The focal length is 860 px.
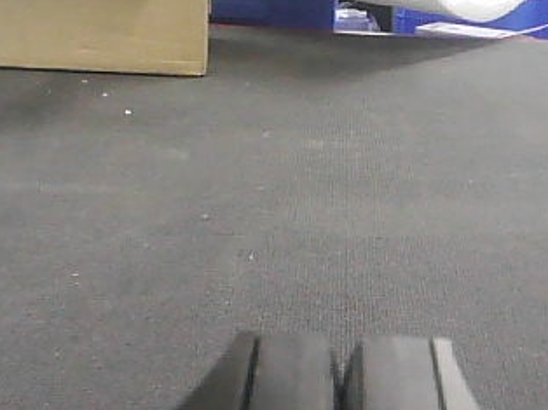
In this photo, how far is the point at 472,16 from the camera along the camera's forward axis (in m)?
1.12

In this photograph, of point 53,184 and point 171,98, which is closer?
point 53,184

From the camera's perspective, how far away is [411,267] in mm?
511

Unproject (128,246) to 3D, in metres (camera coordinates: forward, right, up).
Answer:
(0.528, -0.088, -0.025)

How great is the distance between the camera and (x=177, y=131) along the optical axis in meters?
0.76

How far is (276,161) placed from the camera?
0.70 meters

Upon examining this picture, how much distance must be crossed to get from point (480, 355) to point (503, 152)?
1.173ft

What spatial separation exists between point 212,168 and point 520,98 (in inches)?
16.18

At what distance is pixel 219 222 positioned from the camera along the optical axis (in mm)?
570

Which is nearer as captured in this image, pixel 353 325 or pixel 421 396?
pixel 421 396

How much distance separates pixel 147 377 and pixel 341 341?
9.7 cm

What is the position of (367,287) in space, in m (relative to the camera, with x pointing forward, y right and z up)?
(0.484, 0.053, -0.046)

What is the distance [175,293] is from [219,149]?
0.883 feet

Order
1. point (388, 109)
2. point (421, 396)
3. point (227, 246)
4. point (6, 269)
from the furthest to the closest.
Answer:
point (388, 109) → point (227, 246) → point (6, 269) → point (421, 396)

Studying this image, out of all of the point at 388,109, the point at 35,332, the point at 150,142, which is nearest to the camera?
the point at 35,332

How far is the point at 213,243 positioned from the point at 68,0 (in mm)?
491

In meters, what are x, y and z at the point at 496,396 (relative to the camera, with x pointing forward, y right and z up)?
(0.384, 0.100, -0.087)

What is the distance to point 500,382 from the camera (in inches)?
15.55

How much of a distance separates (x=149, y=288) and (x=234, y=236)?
89mm

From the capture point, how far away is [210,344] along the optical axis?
420 mm

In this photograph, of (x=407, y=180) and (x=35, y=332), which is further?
(x=407, y=180)

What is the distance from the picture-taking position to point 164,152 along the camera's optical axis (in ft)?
2.32

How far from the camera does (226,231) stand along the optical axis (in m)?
0.55
